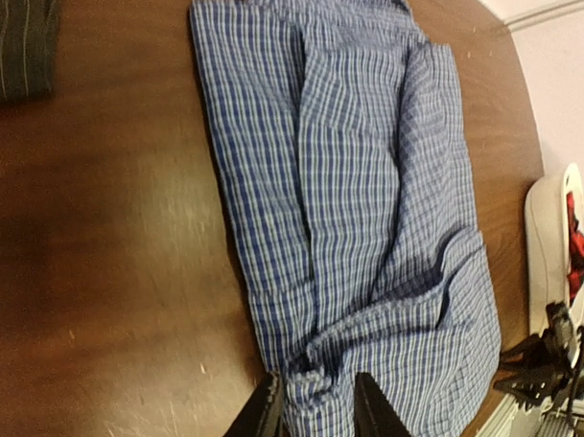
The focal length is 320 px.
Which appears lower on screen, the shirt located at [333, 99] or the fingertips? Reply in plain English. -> The fingertips are lower in the photo.
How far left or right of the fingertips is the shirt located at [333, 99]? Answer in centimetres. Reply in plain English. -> Relative to the jaws, the side-to-side position of the shirt located at [333, 99] is 0.9 centimetres right.
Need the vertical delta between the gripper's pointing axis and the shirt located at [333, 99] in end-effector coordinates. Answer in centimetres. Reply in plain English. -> In gripper coordinates, the vertical delta from the gripper's pointing axis to the shirt located at [333, 99] is 7.6 centimetres up.
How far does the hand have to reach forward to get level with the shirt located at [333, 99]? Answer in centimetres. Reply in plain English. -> The forward offset of the shirt located at [333, 99] from the gripper's fingertips along the gripper's axis is 14.5 centimetres.
